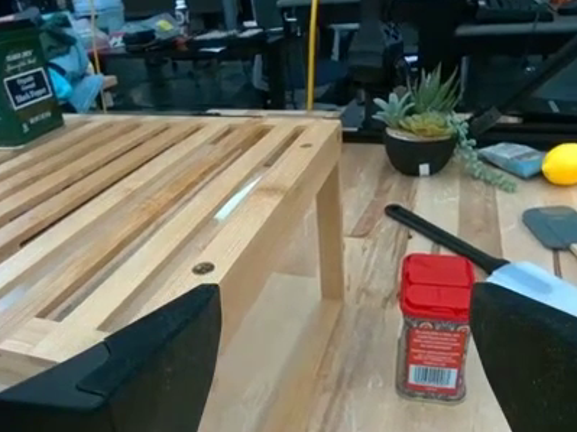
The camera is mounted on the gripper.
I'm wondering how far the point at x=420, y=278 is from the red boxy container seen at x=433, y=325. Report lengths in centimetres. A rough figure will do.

Somewhere around 4 cm.

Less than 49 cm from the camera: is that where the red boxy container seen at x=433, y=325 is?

Yes

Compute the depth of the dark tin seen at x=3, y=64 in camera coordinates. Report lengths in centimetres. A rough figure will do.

Depth: 32 cm.

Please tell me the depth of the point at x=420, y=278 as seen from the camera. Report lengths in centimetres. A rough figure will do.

The camera is 31 cm from the point at x=420, y=278.

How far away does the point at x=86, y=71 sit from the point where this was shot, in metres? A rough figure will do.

About 1.52 m from the camera.

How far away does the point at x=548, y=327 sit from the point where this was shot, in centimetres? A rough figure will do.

Looks like 8 cm.

